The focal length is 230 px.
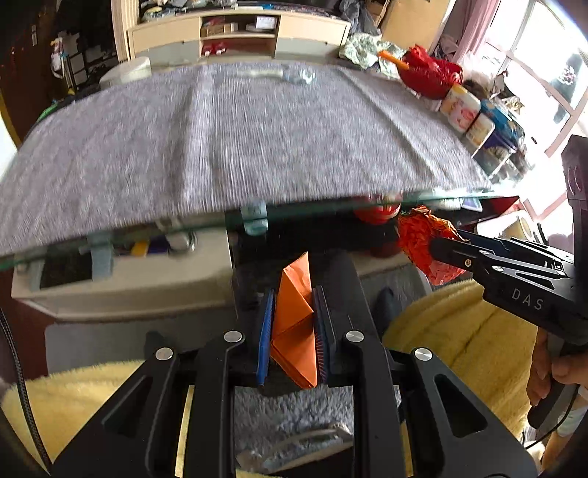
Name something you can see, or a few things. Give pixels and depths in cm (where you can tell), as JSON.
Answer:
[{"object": "folded orange paper", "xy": [294, 331], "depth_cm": 10.1}, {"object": "blue box", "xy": [504, 124]}, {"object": "grey cloth", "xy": [239, 139], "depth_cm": 23.4}, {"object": "pale bin", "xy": [124, 72]}]

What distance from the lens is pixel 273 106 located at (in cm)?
28.3

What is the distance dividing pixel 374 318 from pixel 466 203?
1.321ft

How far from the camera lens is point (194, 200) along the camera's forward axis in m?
0.18

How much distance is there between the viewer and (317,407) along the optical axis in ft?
1.37

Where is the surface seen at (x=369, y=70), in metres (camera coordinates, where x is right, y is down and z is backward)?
(0.525, -1.171, -1.214)

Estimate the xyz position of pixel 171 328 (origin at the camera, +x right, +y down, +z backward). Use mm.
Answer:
(-293, 218, -448)

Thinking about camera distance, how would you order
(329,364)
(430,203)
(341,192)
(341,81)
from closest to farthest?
1. (329,364)
2. (341,192)
3. (341,81)
4. (430,203)

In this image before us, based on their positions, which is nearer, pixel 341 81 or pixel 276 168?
pixel 276 168

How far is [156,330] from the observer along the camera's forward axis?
0.44m

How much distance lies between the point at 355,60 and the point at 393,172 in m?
1.50

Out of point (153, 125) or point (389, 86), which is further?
point (389, 86)

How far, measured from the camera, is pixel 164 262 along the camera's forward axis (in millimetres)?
311

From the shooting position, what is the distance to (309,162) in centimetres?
23.2

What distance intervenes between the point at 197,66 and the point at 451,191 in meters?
0.53

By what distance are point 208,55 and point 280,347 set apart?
174.1 cm

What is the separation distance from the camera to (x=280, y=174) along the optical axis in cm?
21.6

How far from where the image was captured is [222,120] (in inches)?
9.85
